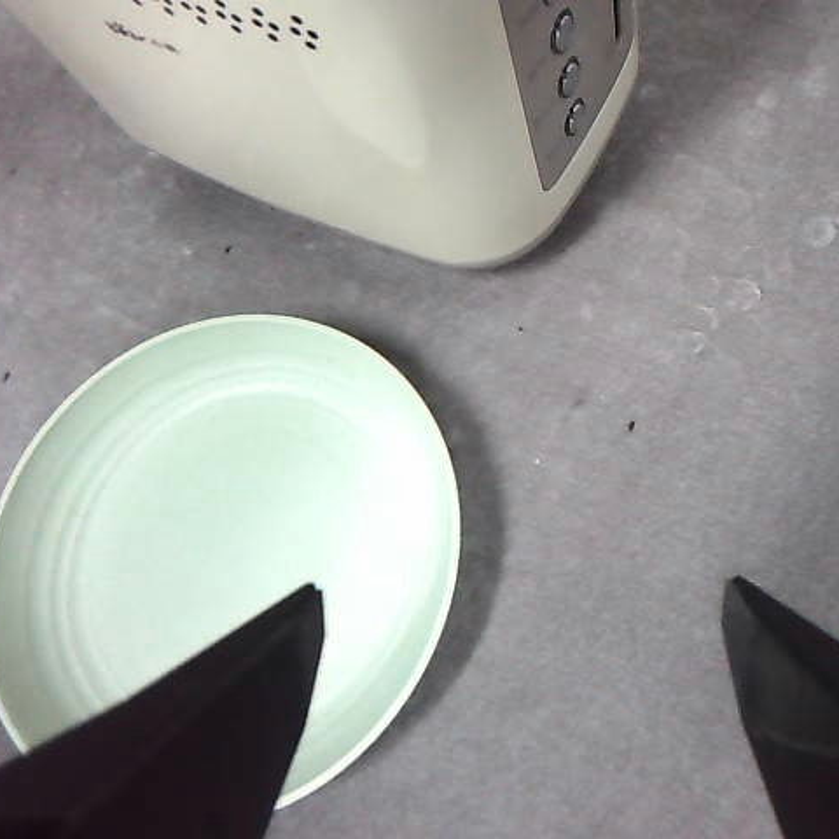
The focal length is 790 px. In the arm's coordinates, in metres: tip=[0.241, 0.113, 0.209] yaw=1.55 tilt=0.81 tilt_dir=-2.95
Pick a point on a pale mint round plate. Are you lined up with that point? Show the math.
Pale mint round plate: at (250, 458)
Where the gripper would land if lowered vertically: (626, 698)
Offset right in the picture ≈ -0.155 m
Offset up in the picture ≈ 0.097 m
Picture right, in the arm's axes = (cos(yaw), sin(yaw)) = (cos(1.55), sin(1.55)) = (0.021, 1.000)
Picture up, in the arm's axes = (-sin(yaw), cos(yaw)) = (-1.000, 0.021)
Move = offset right · picture right + offset up · picture up = -0.155 · (0.021, 1.000) + 0.097 · (-1.000, 0.021) = (-0.100, -0.153) m
Goal = tip + move = (0.241, 0.113) + (-0.100, -0.153) = (0.141, -0.040) m
Distance to move = √((-0.100)² + (-0.153)²) = 0.183 m
Lined up (within 0.02 m)? 0.183 ≥ 0.02, so no
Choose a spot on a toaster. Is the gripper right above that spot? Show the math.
Toaster: at (436, 130)
Where the gripper would land if lowered vertically: (626, 698)
Offset right in the picture ≈ -0.044 m
Offset up in the picture ≈ 0.165 m
Picture right, in the arm's axes = (cos(yaw), sin(yaw)) = (cos(1.55), sin(1.55)) = (0.021, 1.000)
Picture up, in the arm's axes = (-sin(yaw), cos(yaw)) = (-1.000, 0.021)
Move = offset right · picture right + offset up · picture up = -0.044 · (0.021, 1.000) + 0.165 · (-1.000, 0.021) = (-0.166, -0.041) m
Goal = tip + move = (0.241, 0.113) + (-0.166, -0.041) = (0.075, 0.072) m
Distance to move = √((-0.166)² + (-0.041)²) = 0.171 m
Lined up (within 0.02 m)? 0.171 ≥ 0.02, so no
